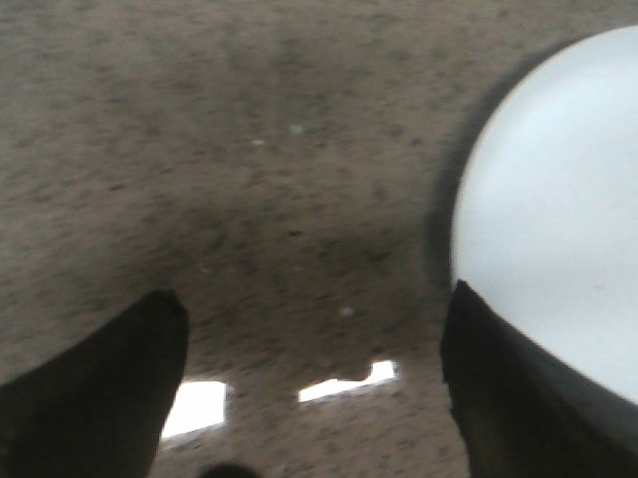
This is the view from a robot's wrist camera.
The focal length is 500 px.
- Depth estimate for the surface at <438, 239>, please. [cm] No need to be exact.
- About 19 centimeters.
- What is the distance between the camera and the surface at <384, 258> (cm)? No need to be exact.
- 19 centimeters or so.
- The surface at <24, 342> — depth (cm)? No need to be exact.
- The camera is 17 centimeters from the surface at <24, 342>.
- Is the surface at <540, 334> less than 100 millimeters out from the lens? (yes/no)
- No.
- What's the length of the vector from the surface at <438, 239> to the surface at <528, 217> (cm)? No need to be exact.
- Roughly 3 centimeters in a straight line.
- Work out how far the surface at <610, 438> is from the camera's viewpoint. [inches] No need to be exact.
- Roughly 3 inches.
